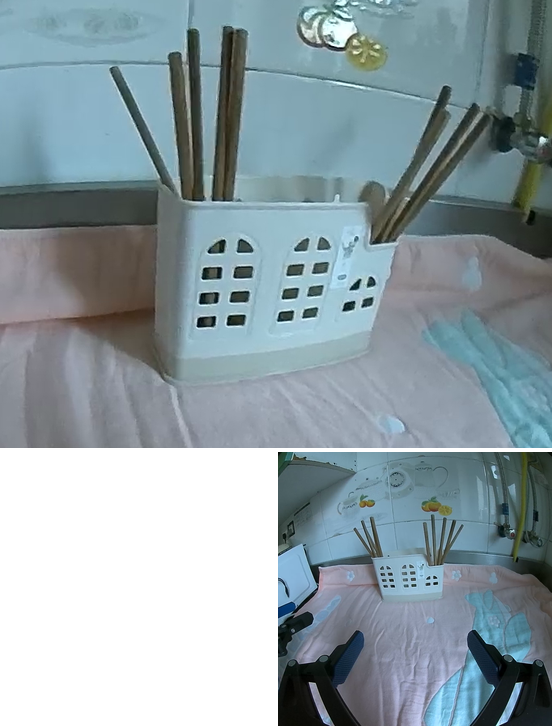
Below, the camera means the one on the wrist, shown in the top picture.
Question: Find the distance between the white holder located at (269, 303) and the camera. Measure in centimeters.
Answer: 35.9 centimeters

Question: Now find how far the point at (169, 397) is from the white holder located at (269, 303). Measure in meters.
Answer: 0.099 meters

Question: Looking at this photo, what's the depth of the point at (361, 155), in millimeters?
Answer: 517 millimeters

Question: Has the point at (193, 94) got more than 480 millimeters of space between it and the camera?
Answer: no

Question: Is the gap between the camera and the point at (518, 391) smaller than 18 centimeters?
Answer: no

